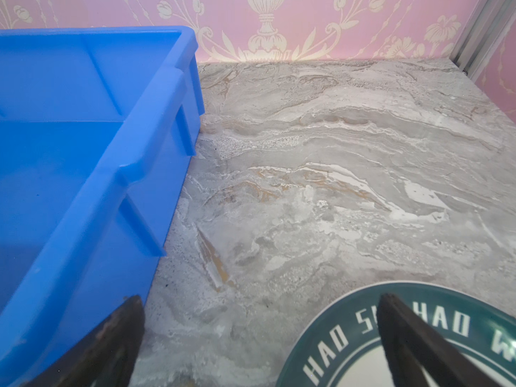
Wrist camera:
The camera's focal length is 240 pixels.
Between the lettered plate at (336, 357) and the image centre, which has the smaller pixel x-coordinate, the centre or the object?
the centre
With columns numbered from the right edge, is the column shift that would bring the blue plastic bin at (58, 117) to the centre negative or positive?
negative
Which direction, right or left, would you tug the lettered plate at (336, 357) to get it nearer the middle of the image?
left
